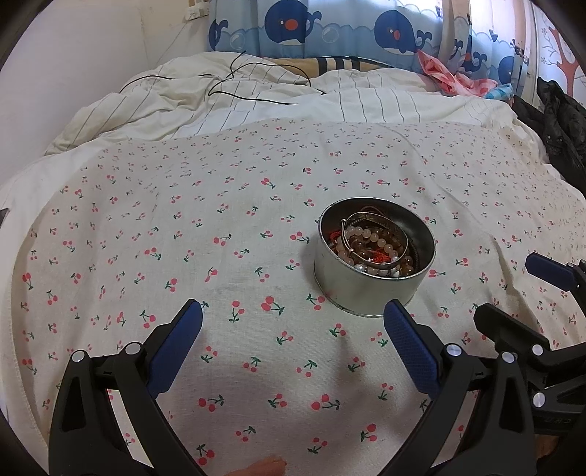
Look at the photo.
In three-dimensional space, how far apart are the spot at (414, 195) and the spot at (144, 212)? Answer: 14.4 inches.
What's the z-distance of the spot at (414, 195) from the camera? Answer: 10.4 inches.
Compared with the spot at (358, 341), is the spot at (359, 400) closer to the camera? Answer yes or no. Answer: Yes.
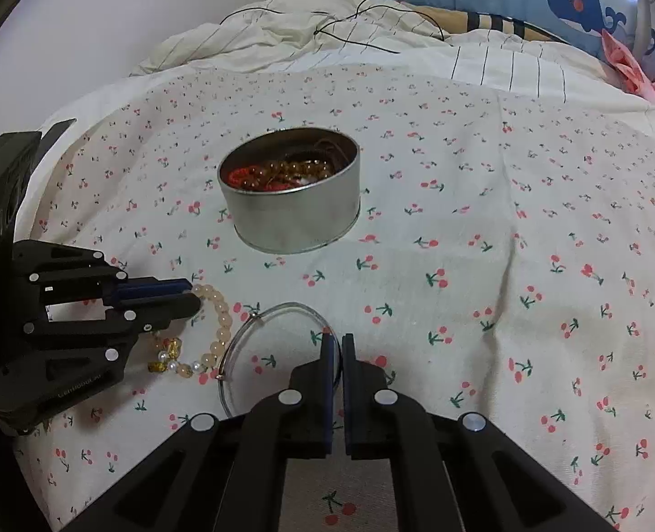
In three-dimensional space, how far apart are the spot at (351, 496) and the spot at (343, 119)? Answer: 13.2 inches.
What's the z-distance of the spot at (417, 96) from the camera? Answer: 12.1 inches.
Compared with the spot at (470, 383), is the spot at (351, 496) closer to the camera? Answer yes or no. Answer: Yes.
